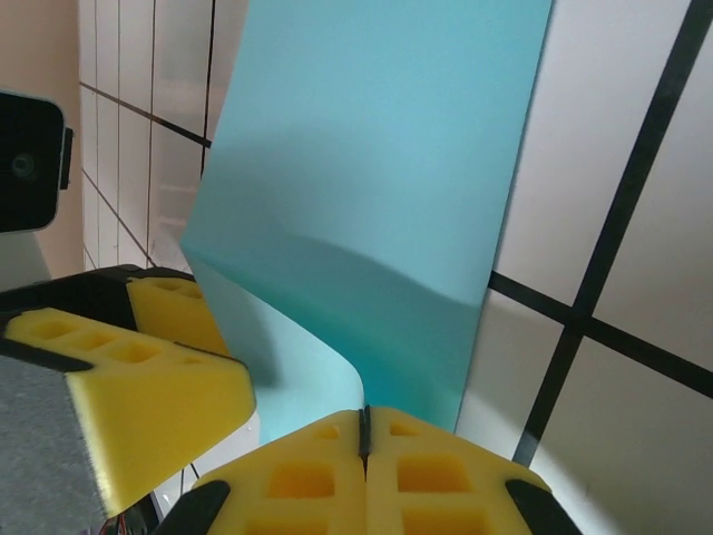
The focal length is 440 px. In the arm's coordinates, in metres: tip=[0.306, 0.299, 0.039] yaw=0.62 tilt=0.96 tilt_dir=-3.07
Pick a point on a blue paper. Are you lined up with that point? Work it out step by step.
Blue paper: at (348, 216)
Where the gripper would land if it went straight down: (441, 409)
Error right in the picture: about -0.022 m
Error up in the picture: about 0.049 m
Picture right, in the arm's axes = (cos(yaw), sin(yaw)) = (cos(0.62), sin(0.62)) = (0.814, 0.581)
Picture up, in the arm's axes = (-sin(yaw), cos(yaw)) = (-0.581, 0.814)
Move = error right * picture right + error up * picture up = -0.022 * (0.814, 0.581) + 0.049 * (-0.581, 0.814) = (-0.046, 0.027) m
Goal = tip + move = (0.306, 0.299) + (-0.046, 0.027) = (0.260, 0.326) m
Length of the move = sqrt((-0.046)^2 + 0.027^2) = 0.053 m
Lined up (within 0.02 m)? 0.053 >= 0.02, so no
